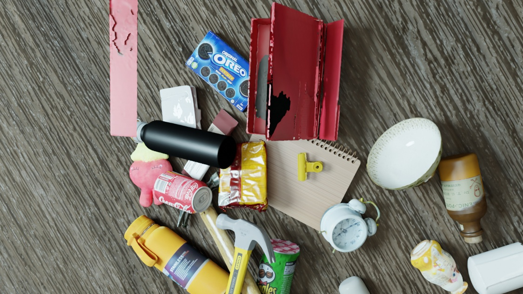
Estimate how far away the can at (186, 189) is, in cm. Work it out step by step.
Edge pixels: (154, 183), (211, 202)
True size across the view ≈ 11.5 cm
Apparent size = √((211 − 154)² + (202 − 183)²) = 60 px
Focal length ≈ 430 px
Depth = focal length × true size ÷ apparent size = 430 × 11.5 ÷ 60 = 82.4 cm
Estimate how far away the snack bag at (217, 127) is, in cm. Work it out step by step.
Edge pixels: (229, 114), (190, 176)
True size across the view ≈ 14.6 cm
Apparent size = √((229 − 190)² + (176 − 114)²) = 73 px
Depth = focal length × true size ÷ apparent size = 430 × 14.6 ÷ 73 = 86.0 cm
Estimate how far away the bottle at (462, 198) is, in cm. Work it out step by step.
Edge pixels: (456, 155), (473, 243)
True size across the view ≈ 15.9 cm
Apparent size = √((473 − 456)² + (243 − 155)²) = 90 px
Depth = focal length × true size ÷ apparent size = 430 × 15.9 ÷ 90 = 76.0 cm
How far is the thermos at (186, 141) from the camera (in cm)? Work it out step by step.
Edge pixels: (136, 132), (235, 154)
True size across the view ≈ 19.1 cm
Apparent size = √((235 − 136)² + (154 − 132)²) = 101 px
Depth = focal length × true size ÷ apparent size = 430 × 19.1 ÷ 101 = 81.3 cm
